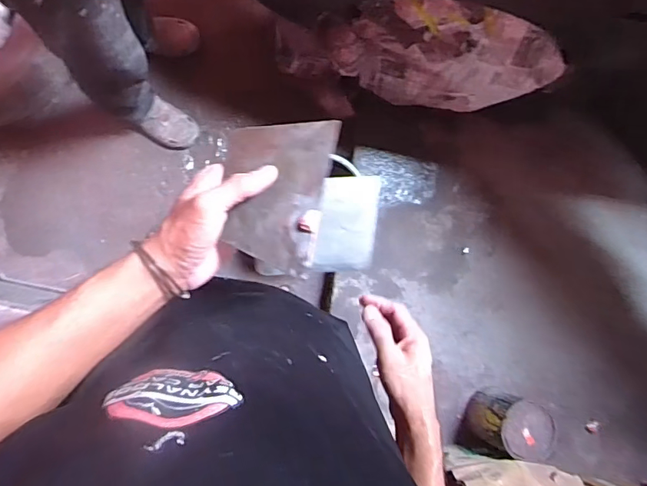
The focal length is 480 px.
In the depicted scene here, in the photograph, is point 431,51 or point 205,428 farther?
point 431,51

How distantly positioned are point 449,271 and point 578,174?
453 millimetres

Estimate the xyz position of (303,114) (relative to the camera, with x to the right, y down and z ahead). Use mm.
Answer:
(-64, -401, 1507)

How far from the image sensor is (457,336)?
4.393 feet

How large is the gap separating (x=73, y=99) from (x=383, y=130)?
91.4 centimetres

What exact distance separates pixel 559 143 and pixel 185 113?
41.98 inches

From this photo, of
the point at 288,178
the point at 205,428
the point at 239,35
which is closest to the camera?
the point at 205,428

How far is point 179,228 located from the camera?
406 mm

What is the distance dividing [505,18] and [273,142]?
82.7 centimetres

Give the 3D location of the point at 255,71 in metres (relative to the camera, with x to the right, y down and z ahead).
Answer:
(-0.216, -0.545, 1.526)

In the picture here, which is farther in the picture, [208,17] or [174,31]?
[208,17]

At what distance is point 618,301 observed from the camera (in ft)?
4.343

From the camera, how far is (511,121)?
4.600ft

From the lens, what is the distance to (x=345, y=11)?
1021 millimetres

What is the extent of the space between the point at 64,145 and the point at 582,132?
1.432 meters

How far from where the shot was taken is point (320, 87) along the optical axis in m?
1.454

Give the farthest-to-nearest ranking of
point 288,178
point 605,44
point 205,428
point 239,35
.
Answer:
point 239,35 → point 605,44 → point 288,178 → point 205,428

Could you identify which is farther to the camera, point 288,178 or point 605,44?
point 605,44

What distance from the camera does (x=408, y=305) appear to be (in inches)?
53.47

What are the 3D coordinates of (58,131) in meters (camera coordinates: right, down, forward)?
(-0.746, -0.315, 1.355)

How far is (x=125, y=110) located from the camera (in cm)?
122.0

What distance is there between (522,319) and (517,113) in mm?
584

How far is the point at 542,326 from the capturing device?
4.387 feet
